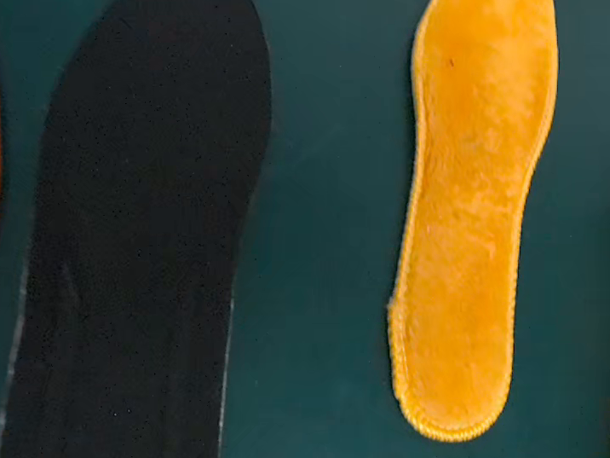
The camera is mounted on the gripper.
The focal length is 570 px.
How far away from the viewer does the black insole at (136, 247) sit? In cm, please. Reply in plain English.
By my estimate, the black insole at (136, 247) is 22.5 centimetres from the camera.
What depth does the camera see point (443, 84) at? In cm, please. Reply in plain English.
From where the picture was taken, point (443, 84) is about 26.4 centimetres away.
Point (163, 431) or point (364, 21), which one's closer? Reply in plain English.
For point (364, 21) versus point (163, 431), closer to the camera is point (163, 431).
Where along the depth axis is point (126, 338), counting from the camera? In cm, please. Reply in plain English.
Along the camera's viewing axis, point (126, 338) is 21.7 centimetres out.
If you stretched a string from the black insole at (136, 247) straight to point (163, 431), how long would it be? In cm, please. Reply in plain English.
The estimated distance from point (163, 431) to the black insole at (136, 247) is 6.1 centimetres.
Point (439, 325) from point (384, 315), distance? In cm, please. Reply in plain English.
A string stretched from point (439, 325) to point (384, 315) would measure 2.4 centimetres.
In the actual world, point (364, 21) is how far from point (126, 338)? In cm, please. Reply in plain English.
The actual distance between point (364, 21) and point (126, 338) is close to 16.6 centimetres.
